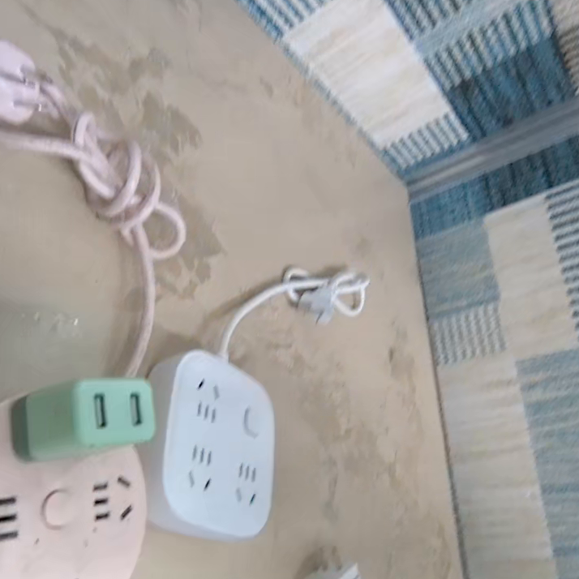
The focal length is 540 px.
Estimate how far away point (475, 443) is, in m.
0.77
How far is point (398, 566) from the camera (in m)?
0.55
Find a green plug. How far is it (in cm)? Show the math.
Position in the image: (81, 416)
Edge pixels: (11, 427), (153, 406)
Apparent size = sqrt((153 - 11)^2 + (427 - 406)^2) = 144 px
True size: about 5.9 cm
Depth = focal length * true size / apparent size = 540 * 5.9 / 144 = 22.1 cm
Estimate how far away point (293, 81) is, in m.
0.60
